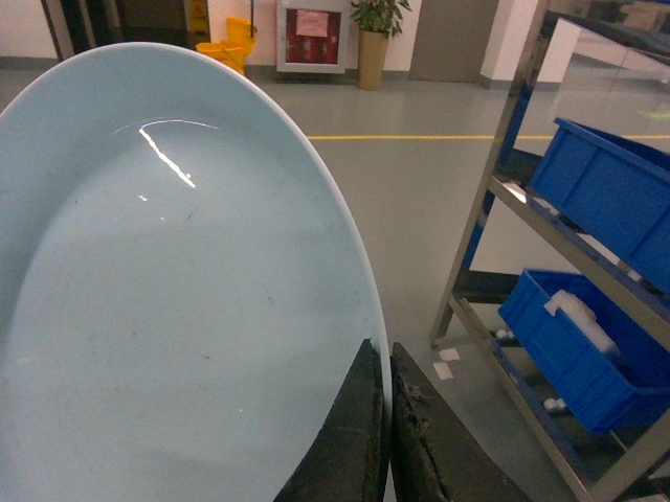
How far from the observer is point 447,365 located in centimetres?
143.3

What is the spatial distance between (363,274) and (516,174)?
110.1 centimetres

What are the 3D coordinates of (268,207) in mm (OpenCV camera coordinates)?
(-20, -15, 117)

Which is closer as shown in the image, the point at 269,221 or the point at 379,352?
the point at 379,352

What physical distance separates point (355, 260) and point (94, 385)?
0.103 m

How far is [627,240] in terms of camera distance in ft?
2.579

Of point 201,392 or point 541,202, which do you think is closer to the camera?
point 201,392

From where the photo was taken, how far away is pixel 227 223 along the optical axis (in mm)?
123

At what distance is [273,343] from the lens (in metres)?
0.114

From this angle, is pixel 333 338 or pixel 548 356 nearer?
pixel 333 338

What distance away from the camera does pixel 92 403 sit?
138 mm

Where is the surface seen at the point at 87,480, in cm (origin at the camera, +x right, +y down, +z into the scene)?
(-8.1, 7.1, 13.3)

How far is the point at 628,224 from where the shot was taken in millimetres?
786

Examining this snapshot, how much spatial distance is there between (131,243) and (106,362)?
4.0 cm

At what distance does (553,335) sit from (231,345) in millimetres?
1123

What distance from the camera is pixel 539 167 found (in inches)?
39.13

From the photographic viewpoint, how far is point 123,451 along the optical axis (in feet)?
0.431
